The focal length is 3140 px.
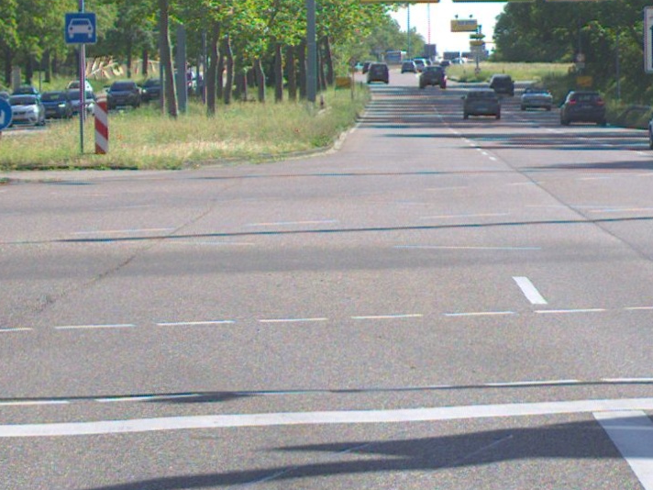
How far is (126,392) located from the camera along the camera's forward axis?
16.3 m

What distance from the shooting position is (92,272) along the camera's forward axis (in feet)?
86.4

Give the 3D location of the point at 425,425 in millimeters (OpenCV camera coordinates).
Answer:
(458, 827, 14564)

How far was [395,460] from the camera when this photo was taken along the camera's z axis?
13054 mm

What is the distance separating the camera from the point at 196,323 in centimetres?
2123

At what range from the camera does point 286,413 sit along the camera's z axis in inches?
592

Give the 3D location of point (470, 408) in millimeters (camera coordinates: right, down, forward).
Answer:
(703, 791, 15275)

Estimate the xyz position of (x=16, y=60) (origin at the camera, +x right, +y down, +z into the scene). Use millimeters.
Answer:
(-5739, -3398, 58368)

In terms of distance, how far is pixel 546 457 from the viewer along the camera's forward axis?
13.2 metres

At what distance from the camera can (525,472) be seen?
41.8 feet

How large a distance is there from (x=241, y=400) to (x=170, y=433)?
4.91 ft

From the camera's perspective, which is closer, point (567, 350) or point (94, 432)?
point (94, 432)

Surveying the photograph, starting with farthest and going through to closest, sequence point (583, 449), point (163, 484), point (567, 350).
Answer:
point (567, 350), point (583, 449), point (163, 484)

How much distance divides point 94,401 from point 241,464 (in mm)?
2867

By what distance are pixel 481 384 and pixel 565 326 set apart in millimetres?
4330

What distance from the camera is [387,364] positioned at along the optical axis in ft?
59.3

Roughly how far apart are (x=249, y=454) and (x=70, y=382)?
380 cm

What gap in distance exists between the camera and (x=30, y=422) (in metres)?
14.7

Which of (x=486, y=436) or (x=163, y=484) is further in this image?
(x=486, y=436)

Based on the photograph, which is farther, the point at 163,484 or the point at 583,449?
the point at 583,449

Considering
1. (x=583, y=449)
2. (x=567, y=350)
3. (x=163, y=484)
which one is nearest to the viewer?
(x=163, y=484)

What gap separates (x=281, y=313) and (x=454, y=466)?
9.17 meters

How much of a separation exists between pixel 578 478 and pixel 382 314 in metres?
9.59
